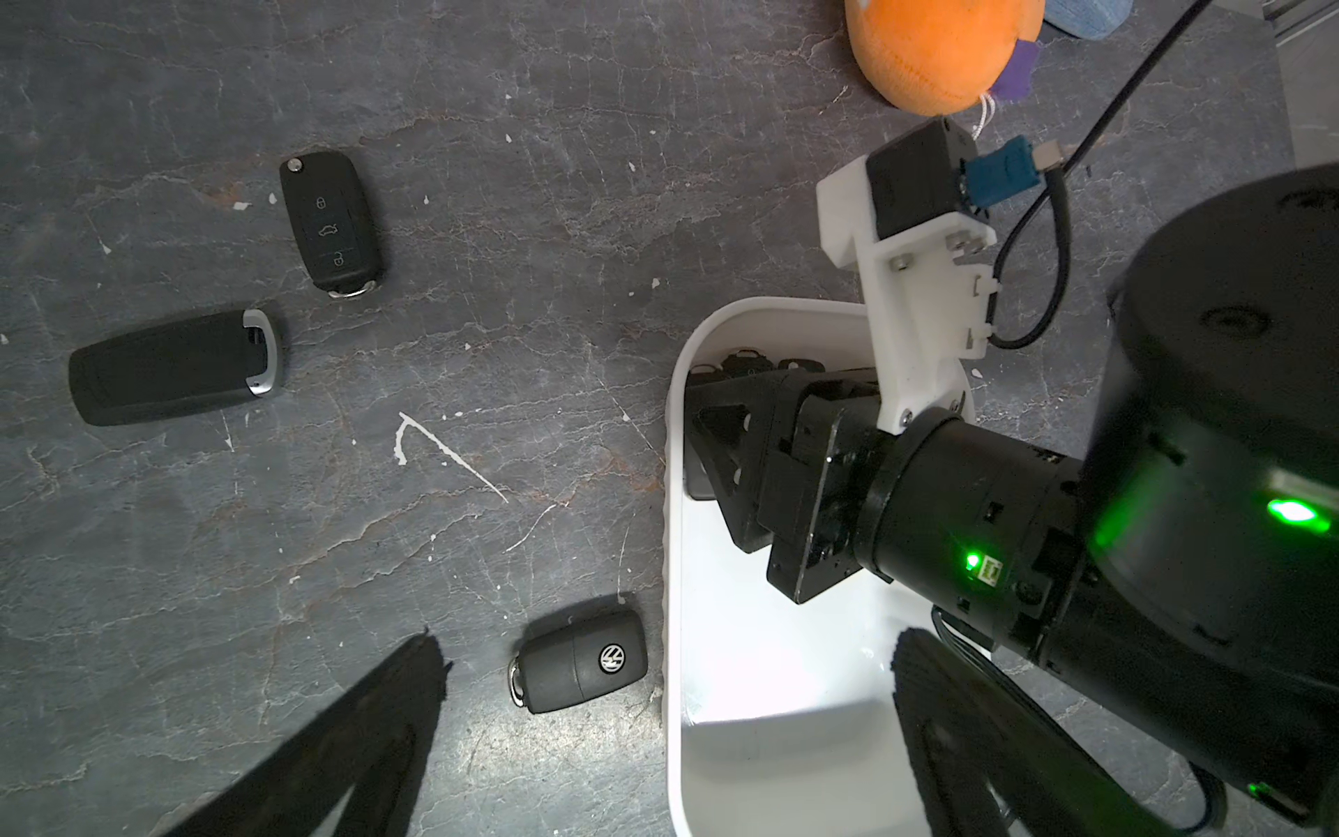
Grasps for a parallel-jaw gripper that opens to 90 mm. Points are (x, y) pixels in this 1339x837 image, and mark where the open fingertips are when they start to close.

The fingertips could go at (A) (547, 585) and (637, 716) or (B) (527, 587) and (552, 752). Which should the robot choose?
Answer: B

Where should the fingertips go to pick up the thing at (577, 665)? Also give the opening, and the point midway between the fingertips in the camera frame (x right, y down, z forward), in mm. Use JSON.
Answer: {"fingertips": [[566, 728], [577, 589]], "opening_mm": 65, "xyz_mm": [-50, 126, 244]}

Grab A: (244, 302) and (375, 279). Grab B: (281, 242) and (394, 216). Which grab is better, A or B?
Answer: B

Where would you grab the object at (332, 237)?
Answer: [[280, 244], [398, 220]]

